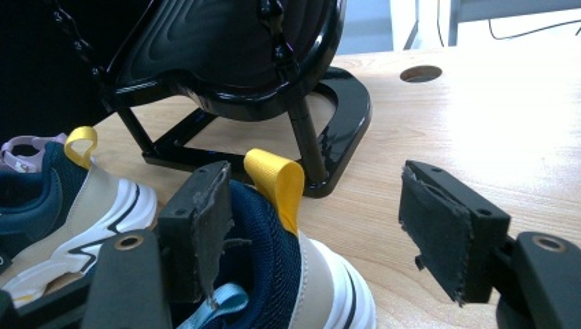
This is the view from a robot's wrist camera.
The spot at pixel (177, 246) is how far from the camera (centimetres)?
About 6.9 cm.
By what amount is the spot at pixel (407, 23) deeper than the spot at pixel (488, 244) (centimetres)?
About 191.0 cm.
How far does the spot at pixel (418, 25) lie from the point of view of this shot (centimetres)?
About 213.2 cm.
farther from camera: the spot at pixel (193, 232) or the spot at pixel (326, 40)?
The spot at pixel (326, 40).
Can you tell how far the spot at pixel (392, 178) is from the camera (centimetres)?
About 25.2 cm.
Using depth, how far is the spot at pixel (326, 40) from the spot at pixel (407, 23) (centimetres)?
About 210.6 cm.
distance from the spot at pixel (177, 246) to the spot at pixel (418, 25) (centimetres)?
About 249.0 cm.
